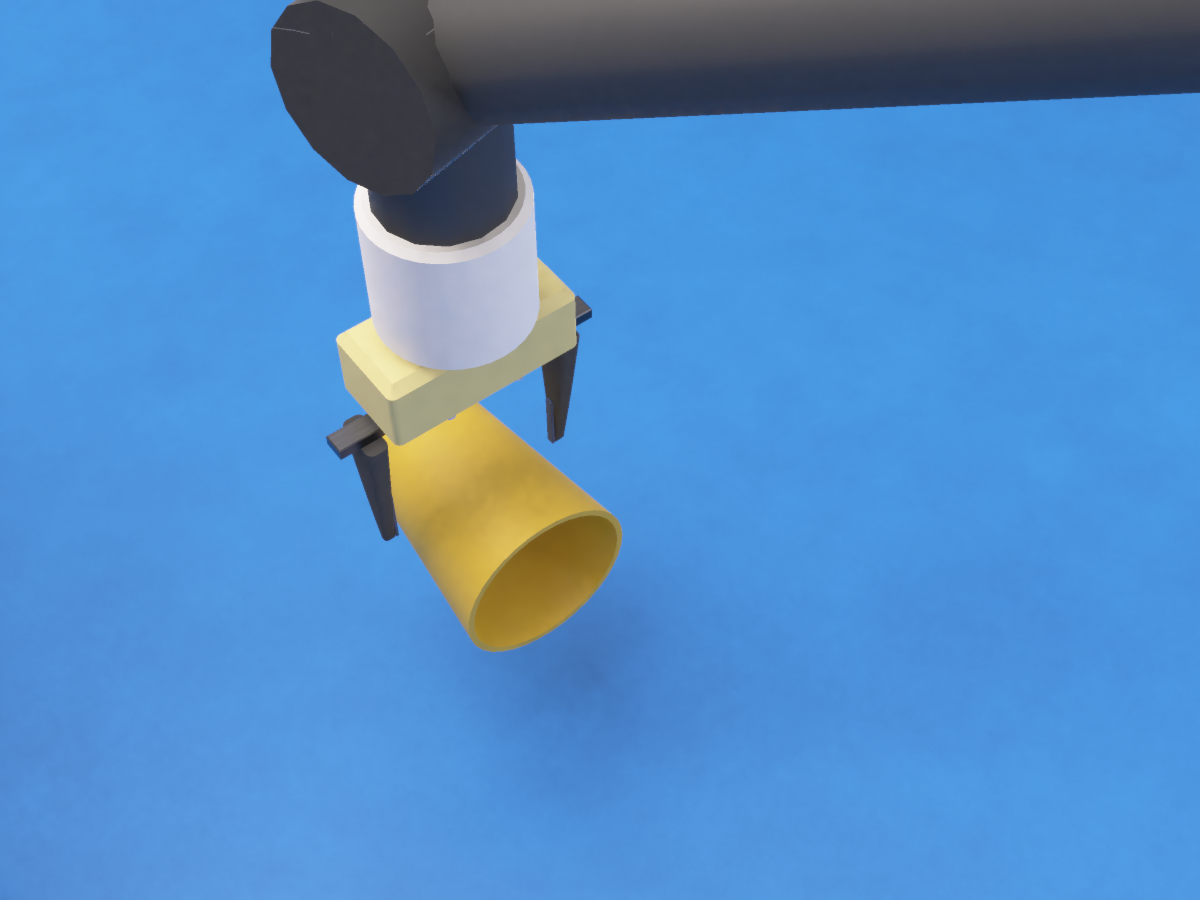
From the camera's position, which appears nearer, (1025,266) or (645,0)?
(645,0)

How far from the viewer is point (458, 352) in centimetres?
70.4

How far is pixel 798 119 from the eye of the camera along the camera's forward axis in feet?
4.111

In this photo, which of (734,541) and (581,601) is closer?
(581,601)

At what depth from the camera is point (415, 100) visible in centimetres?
58.4

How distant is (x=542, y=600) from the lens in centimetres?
85.1

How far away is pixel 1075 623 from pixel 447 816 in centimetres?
33.4

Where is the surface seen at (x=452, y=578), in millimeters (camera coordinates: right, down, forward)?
(-64, 56, 796)

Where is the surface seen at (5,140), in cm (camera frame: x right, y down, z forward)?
(-41.5, -21.6, 127.6)

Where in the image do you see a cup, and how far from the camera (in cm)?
[488,516], 78.9 cm

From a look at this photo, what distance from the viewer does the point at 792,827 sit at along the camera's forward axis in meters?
0.858

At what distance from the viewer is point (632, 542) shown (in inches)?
38.88

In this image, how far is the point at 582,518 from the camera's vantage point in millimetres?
842

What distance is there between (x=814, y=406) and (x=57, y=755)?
0.455 metres

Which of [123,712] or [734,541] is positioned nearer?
[123,712]

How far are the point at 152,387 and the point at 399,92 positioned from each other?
0.550 m

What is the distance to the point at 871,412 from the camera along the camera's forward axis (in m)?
1.050

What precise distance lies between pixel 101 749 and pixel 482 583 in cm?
25.1
